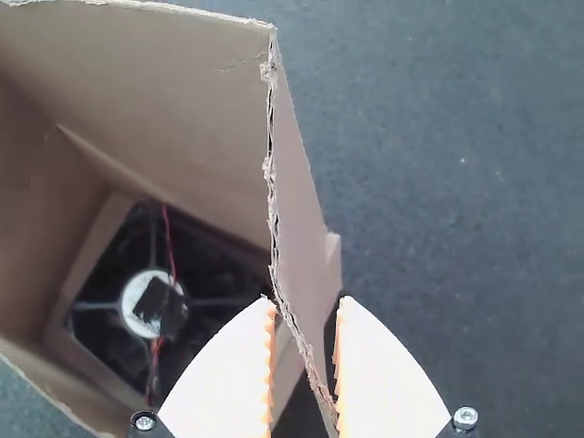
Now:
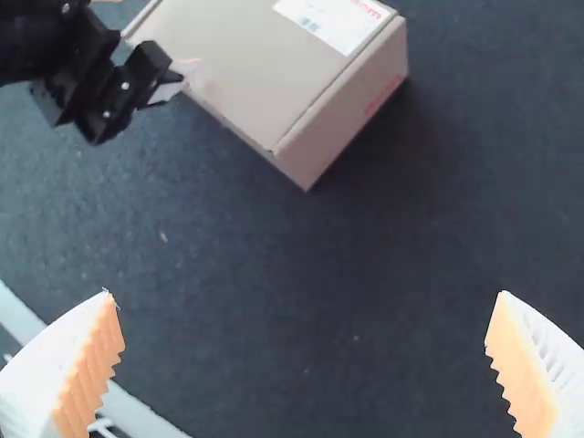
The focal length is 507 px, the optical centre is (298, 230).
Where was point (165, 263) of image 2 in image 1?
out of view
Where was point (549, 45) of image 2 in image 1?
[544, 278]
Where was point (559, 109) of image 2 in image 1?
[544, 380]
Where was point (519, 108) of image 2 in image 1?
[487, 388]
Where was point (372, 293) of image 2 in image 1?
out of view
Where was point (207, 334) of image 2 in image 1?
out of view
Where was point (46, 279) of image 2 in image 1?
out of view
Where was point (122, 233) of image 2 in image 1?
out of view
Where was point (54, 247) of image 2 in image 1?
out of view
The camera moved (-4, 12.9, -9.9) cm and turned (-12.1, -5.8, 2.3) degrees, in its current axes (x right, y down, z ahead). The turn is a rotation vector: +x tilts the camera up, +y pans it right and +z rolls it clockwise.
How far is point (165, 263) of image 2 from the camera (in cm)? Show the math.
Match in image 1: out of view, so can't triangulate
Depth by eye ≈ 39.5 cm
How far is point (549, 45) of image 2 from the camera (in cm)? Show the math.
Match in image 1: (544, 278)
Lens distortion: too large to triangulate
Depth by eye ≈ 35.8 cm
